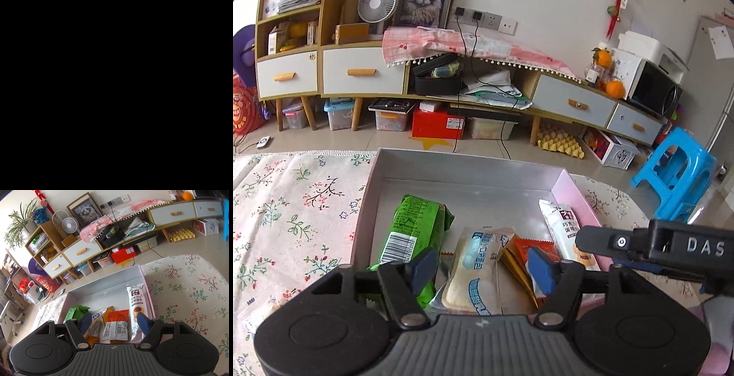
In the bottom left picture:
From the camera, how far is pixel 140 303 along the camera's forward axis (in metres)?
0.21

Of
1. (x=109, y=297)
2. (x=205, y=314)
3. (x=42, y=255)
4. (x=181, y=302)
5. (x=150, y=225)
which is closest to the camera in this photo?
(x=205, y=314)

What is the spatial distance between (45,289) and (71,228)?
111.7cm

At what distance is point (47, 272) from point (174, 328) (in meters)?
1.41

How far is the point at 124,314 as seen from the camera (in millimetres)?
221

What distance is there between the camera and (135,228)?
808 mm

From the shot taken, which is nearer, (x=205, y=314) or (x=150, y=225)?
(x=205, y=314)

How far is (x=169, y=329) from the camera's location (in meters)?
0.08

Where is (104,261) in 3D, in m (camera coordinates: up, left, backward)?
(0.281, 0.107, -1.071)

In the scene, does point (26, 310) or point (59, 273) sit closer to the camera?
point (59, 273)

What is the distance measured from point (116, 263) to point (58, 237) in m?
0.70

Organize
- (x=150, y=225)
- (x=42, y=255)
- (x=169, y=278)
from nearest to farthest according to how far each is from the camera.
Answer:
(x=169, y=278), (x=150, y=225), (x=42, y=255)

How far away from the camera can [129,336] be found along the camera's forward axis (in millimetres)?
189

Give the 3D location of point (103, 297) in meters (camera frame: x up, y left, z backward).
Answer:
(-0.025, 0.032, -0.314)

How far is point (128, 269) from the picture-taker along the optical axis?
28.3 centimetres

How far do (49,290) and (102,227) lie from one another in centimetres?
118.9

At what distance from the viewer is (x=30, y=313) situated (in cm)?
151.1

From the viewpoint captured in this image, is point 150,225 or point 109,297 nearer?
point 109,297

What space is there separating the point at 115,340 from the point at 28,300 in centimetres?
213.7

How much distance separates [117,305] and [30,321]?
184.3 cm

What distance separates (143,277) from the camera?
0.757 feet

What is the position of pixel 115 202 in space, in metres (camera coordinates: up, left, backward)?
(0.880, -0.005, -0.833)

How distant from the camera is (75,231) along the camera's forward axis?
0.97 metres
